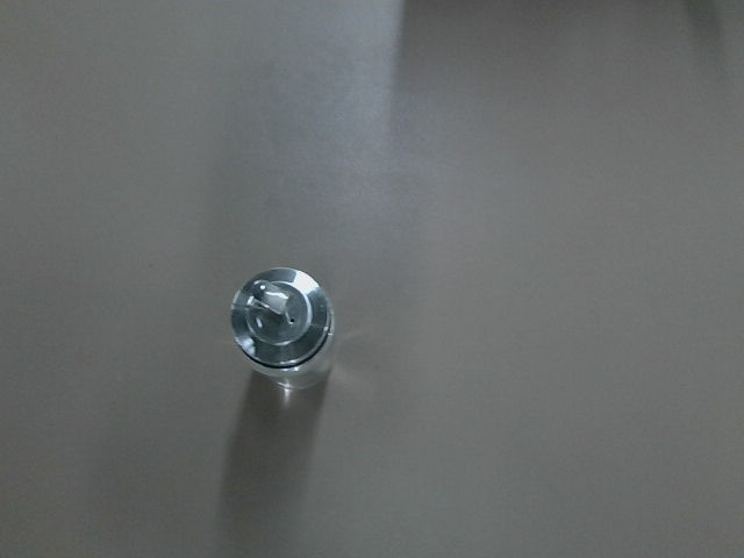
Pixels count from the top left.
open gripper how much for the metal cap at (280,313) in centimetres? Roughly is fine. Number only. 6
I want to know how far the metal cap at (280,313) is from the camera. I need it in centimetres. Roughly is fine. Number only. 30
